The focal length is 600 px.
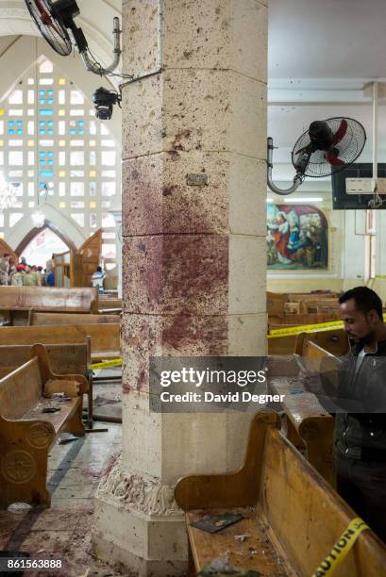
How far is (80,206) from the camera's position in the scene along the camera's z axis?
78.8 feet

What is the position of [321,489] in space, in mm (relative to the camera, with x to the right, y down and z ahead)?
(489, 768, 2271)

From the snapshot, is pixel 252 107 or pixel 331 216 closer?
pixel 252 107

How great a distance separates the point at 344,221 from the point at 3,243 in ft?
42.3

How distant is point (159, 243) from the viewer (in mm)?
3471

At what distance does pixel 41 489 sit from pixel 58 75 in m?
22.7

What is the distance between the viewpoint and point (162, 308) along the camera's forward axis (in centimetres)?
348

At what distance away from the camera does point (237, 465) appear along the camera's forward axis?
357cm

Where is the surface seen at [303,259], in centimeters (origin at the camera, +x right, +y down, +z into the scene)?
(372, -97, 2005)

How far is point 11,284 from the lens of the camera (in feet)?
47.3

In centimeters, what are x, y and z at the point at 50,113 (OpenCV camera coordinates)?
(-580, -712, 2423)

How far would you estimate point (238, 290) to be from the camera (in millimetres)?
3578

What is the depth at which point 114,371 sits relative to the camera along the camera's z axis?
10.3 m

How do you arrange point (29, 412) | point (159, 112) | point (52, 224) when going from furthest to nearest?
point (52, 224), point (29, 412), point (159, 112)

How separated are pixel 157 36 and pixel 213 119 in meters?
0.58

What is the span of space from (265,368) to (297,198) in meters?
16.6

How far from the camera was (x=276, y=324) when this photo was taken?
360 inches

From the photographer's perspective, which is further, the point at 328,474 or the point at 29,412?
the point at 29,412

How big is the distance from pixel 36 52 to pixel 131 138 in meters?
20.7

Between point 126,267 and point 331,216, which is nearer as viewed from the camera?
point 126,267

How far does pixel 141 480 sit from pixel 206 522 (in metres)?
0.69

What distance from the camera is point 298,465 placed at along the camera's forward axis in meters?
2.57

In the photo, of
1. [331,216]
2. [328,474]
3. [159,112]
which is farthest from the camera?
[331,216]
